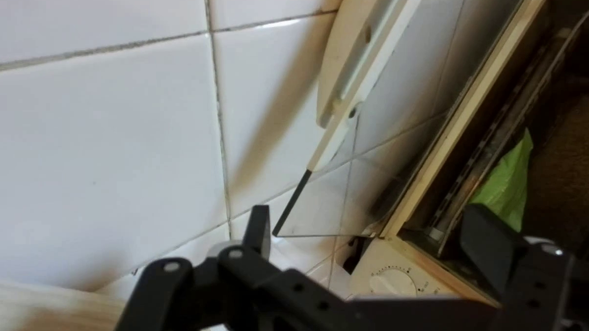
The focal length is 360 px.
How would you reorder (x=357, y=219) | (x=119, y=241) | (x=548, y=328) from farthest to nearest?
(x=357, y=219)
(x=119, y=241)
(x=548, y=328)

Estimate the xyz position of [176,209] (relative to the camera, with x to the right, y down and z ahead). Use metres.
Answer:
(-0.060, 0.023, 0.186)

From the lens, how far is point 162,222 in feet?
0.602

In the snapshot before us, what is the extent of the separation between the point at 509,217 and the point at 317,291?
1.051 ft

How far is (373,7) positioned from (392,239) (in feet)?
0.708

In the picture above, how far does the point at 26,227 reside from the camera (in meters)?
0.140

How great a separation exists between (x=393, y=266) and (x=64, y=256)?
252mm

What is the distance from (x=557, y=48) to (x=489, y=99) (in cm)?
10.8

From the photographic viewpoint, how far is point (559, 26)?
361mm

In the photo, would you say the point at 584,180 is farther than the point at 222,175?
Yes

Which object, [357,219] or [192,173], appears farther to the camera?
[357,219]

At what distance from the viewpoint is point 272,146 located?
211 mm

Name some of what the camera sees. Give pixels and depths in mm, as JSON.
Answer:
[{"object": "oven", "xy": [569, 184], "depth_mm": 454}]

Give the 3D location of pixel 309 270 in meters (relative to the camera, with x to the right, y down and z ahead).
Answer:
(0.014, 0.096, 0.325)

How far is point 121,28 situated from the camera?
0.424 ft

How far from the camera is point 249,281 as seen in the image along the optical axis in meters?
0.099

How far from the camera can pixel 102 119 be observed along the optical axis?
0.140 metres

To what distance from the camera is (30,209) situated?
138 mm
